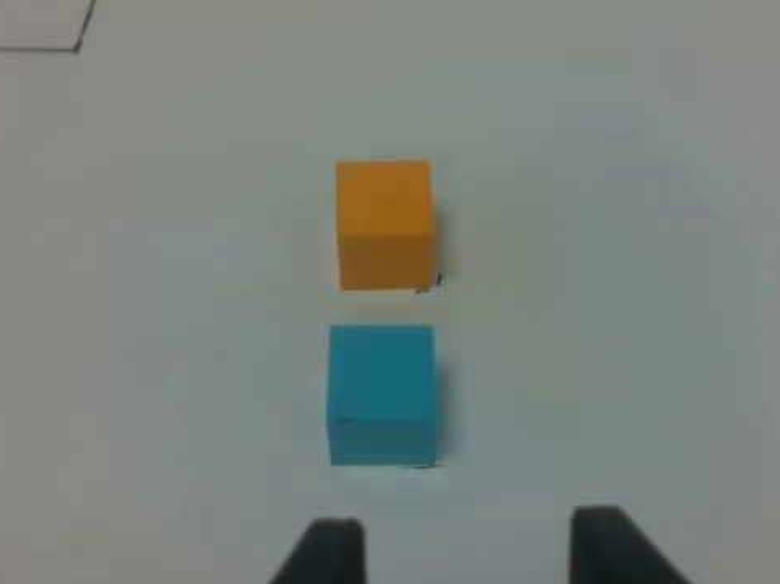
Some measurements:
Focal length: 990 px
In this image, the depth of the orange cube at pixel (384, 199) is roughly 41.9cm.
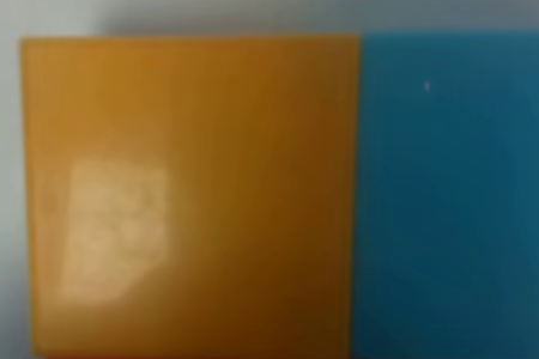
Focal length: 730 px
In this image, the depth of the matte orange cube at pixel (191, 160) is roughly 10.4cm.
